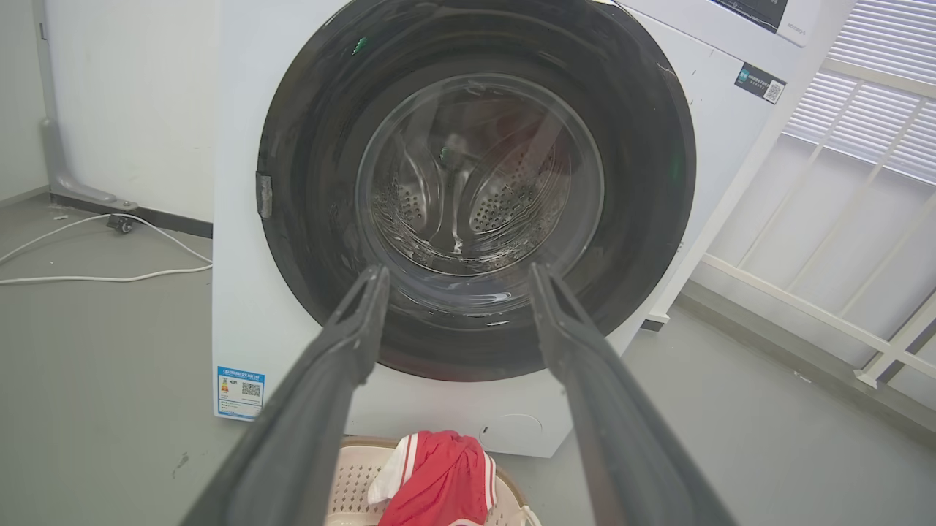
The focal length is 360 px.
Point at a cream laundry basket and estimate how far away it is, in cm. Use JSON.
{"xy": [365, 451], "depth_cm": 49.6}
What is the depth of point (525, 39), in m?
0.345
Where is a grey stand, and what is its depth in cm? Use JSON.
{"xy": [66, 187], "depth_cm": 91.8}
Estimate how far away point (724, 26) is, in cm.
37.3
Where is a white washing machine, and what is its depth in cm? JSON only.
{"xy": [466, 137], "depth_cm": 43.8}
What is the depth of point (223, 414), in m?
0.575
